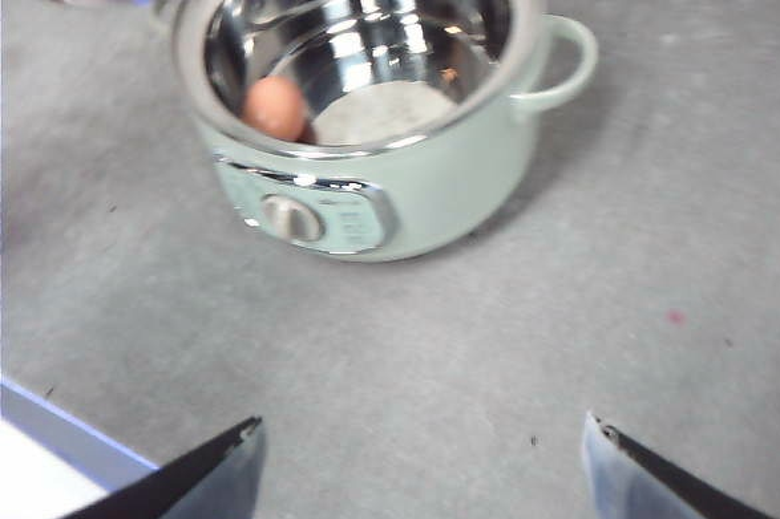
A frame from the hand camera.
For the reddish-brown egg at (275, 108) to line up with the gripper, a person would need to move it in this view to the right.
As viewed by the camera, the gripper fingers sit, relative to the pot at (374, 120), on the right.
